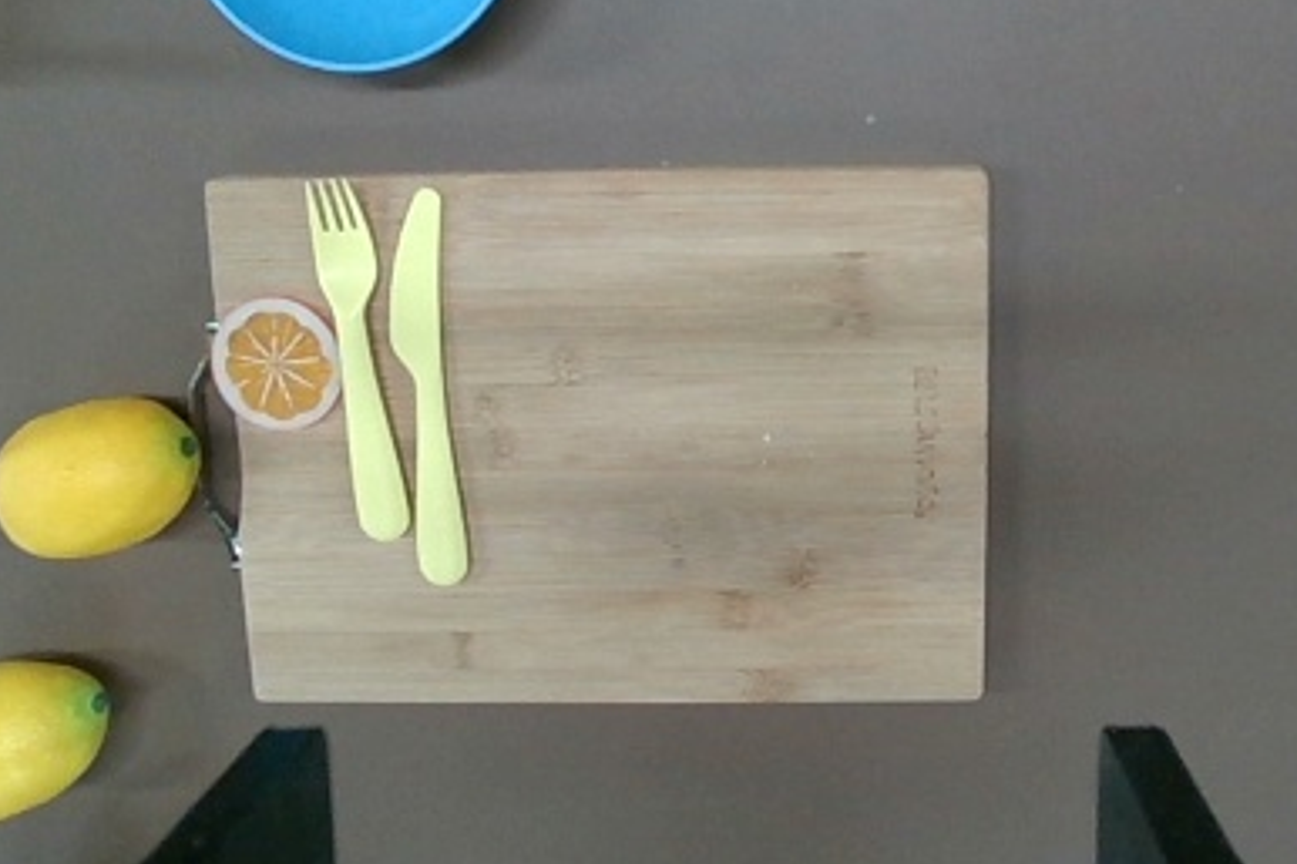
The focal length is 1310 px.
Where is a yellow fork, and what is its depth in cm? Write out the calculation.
Pixel: (357, 354)
Edges: (332, 178), (392, 539)
Size in pixels = √((392 − 332)² + (539 − 178)²) = 366 px
Real size ≈ 15.8 cm
Depth = focal length × real size ÷ size in pixels = 1310 × 15.8 ÷ 366 = 56.6 cm
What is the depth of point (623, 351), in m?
0.555
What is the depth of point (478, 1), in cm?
50.3
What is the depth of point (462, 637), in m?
0.577
